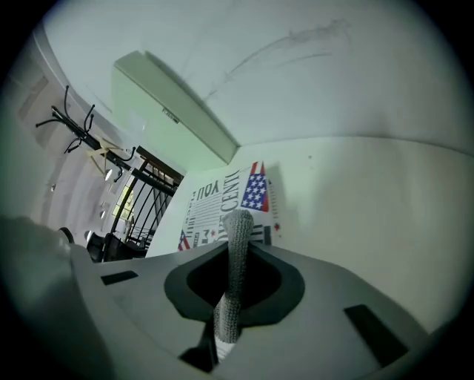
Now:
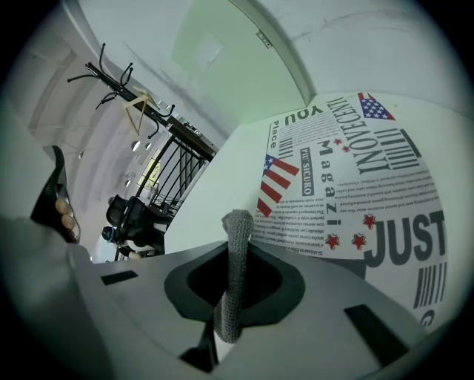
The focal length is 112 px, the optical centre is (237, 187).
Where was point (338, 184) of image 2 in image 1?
hidden
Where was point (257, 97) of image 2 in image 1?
[188, 157]
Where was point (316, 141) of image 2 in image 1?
[204, 228]
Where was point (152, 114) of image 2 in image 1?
[115, 160]
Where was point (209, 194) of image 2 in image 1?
[163, 246]
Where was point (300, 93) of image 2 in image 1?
[217, 155]
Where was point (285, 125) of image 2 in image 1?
[197, 200]
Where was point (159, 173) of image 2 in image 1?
[133, 202]
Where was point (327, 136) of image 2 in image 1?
[210, 225]
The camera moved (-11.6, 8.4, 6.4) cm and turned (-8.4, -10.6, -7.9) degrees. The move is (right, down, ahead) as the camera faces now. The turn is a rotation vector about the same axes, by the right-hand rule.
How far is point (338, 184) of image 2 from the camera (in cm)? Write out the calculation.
In image 1: hidden, so can't triangulate
Depth by eye ≈ 7.6 cm
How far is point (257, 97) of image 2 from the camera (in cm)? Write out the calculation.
In image 1: (188, 157)
Lens distortion: too large to triangulate
Depth by eye ≈ 23.7 cm
